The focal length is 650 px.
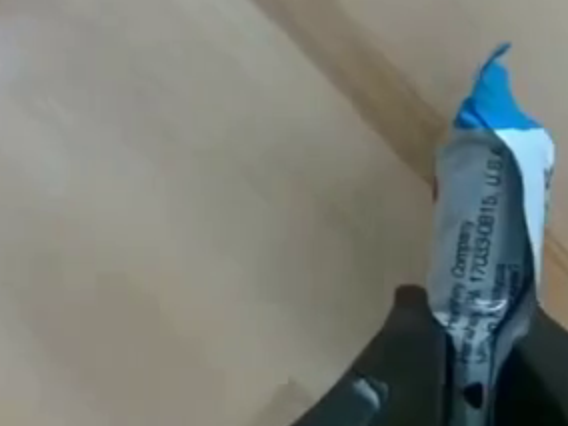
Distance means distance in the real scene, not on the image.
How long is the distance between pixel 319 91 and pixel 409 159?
0.02 metres

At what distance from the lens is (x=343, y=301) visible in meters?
0.12

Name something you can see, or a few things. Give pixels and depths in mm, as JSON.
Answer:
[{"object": "worktop", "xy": [79, 159], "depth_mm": 127}, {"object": "blue-and-white bar", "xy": [481, 227], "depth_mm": 80}]

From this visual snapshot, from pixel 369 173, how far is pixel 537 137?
42 millimetres

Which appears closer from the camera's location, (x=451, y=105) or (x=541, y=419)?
(x=541, y=419)

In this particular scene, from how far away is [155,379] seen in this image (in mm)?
132

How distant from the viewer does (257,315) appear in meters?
0.13

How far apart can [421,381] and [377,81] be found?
0.201 feet

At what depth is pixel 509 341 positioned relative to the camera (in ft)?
0.26

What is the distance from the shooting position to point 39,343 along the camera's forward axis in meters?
0.13

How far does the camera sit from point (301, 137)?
11.9 cm

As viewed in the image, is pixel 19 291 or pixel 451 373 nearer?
pixel 451 373

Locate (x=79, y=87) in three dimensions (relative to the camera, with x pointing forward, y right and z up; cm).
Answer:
(12.5, -3.6, 2.3)

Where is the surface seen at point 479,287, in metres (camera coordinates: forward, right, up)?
(0.081, 0.025, -0.010)

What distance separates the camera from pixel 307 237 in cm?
12.2

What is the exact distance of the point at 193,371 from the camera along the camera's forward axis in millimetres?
130
